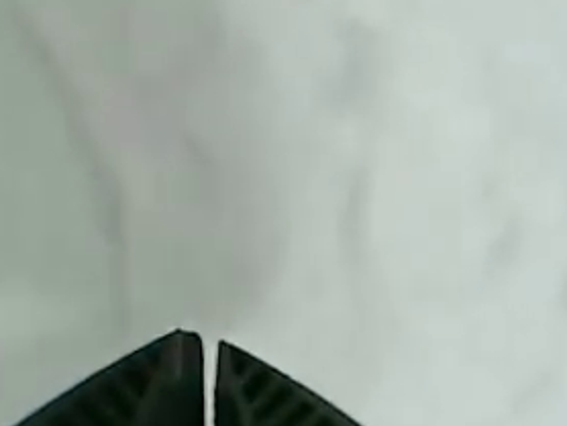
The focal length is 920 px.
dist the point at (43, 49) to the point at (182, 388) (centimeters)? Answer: 4.9 cm.
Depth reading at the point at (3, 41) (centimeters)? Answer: 12.2 cm.
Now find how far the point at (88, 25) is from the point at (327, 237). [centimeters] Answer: 4.3 cm.
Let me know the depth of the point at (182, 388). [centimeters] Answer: 11.9 cm.
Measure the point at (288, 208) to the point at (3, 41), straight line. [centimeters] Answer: 4.5 cm.
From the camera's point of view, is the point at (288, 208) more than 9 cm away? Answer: Yes.
